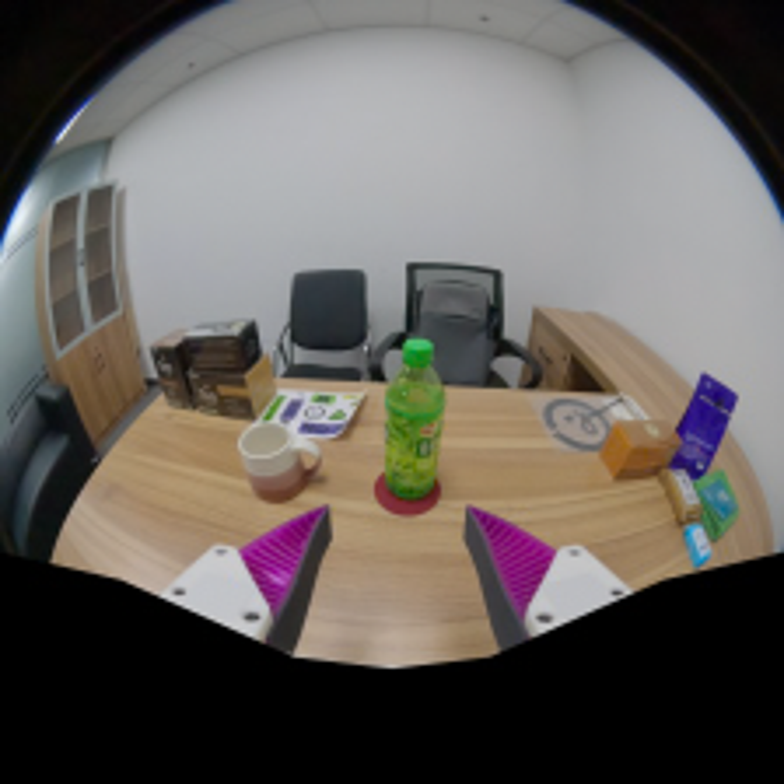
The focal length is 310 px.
If the arm slides the printed booklet to the right in the image, does that move it toward or away from the orange-brown packet @ (635, 442)?
Options: toward | away from
-> toward
Which way should I push the orange-brown packet @ (635, 442) to get it closer to the printed booklet: right or left, from the camera's view?
Options: left | right
-> left
Would the printed booklet need a longer hook than the green plastic bottle @ (414, 425) to pull it in to the camera?
Options: no | yes
-> yes
If the camera moved only as far as the green plastic bottle @ (414, 425) is away, would it still fall short of the printed booklet?
Options: yes | no
-> yes
